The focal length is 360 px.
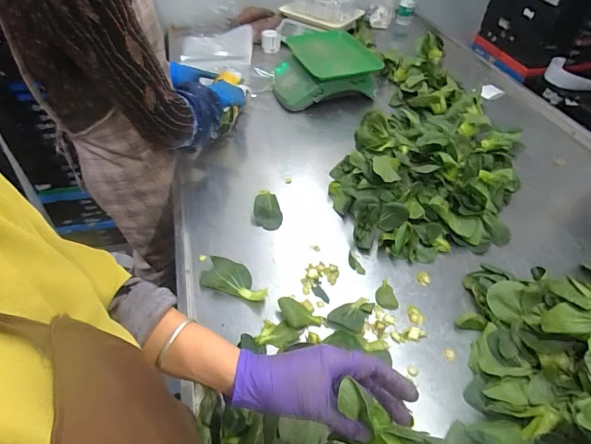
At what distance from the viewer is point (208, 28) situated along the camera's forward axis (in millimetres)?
1360

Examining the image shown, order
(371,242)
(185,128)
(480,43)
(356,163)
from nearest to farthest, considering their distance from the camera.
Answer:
(185,128) → (371,242) → (356,163) → (480,43)

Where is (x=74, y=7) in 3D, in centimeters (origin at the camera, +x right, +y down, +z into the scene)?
(-30.2, -29.2, 46.1)

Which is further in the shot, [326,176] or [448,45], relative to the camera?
[448,45]

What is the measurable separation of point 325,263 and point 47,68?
0.59 metres

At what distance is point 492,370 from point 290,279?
34.0 cm

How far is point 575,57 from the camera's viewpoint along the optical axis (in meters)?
1.62

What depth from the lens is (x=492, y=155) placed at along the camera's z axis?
2.889ft

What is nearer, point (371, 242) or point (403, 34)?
point (371, 242)

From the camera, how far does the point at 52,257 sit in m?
0.23

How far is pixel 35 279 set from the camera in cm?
20.6

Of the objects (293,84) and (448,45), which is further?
(448,45)

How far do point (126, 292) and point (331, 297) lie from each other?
389 millimetres

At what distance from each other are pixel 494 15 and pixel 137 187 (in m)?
1.76

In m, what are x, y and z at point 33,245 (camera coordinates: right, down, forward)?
(-0.164, 0.014, 0.214)

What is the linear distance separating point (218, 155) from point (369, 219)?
45.7cm

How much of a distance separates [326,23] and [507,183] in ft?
2.78

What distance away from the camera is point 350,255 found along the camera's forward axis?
71.1 centimetres

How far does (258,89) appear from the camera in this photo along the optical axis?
3.514ft

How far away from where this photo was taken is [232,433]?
478 mm

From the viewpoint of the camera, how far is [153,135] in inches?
24.62

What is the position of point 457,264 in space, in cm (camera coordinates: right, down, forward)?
(31.3, 8.1, 73.4)

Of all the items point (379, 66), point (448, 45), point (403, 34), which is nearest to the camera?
point (379, 66)
